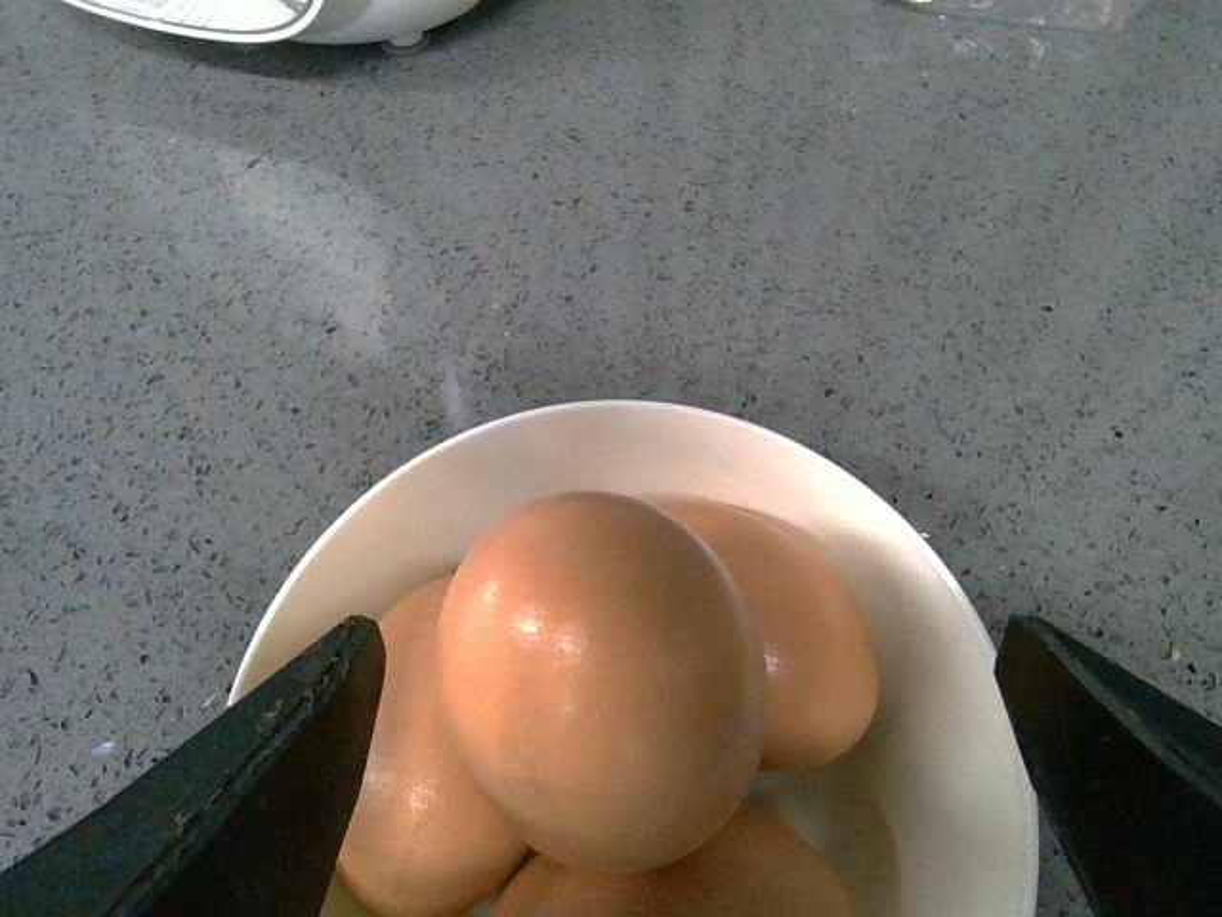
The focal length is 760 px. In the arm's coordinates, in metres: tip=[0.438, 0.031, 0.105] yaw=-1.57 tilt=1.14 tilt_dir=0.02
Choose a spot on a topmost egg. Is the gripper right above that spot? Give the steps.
Topmost egg: pixel (602, 669)
Going straight down, the gripper lands at: (672, 638)
Error right in the picture ≈ -0.008 m
Error up in the picture ≈ -0.010 m
Picture right, in the arm's axes = (cos(yaw), sin(yaw)) = (cos(-1.57), sin(-1.57)) = (0.001, -1.000)
Picture up, in the arm's axes = (-sin(yaw), cos(yaw)) = (1.000, 0.001)
Move = error right × picture right + error up × picture up = -0.008 × (0.001, -1.000) + (-0.010) × (1.000, 0.001) = (-0.010, 0.008) m
New position = tip + move = (0.438, 0.031) + (-0.010, 0.008) = (0.428, 0.039) m
Distance to move = √((-0.010)² + 0.008²) = 0.013 m
Lined up (within 0.02 m)? 0.013 < 0.02, so yes
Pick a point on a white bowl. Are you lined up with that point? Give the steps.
White bowl: pixel (940, 652)
Going straight down, the gripper lands at: (672, 638)
Error right in the picture ≈ 0.043 m
Error up in the picture ≈ 0.006 m
Picture right, in the arm's axes = (cos(yaw), sin(yaw)) = (cos(-1.57), sin(-1.57)) = (0.001, -1.000)
Picture up, in the arm's axes = (-sin(yaw), cos(yaw)) = (1.000, 0.001)
Move = error right × picture right + error up × picture up = 0.043 × (0.001, -1.000) + 0.006 × (1.000, 0.001) = (0.006, -0.043) m
New position = tip + move = (0.438, 0.031) + (0.006, -0.043) = (0.444, -0.012) m
Distance to move = √(0.006² + (-0.043)²) = 0.043 m
Lined up (within 0.02 m)? 0.043 ≥ 0.02, so no
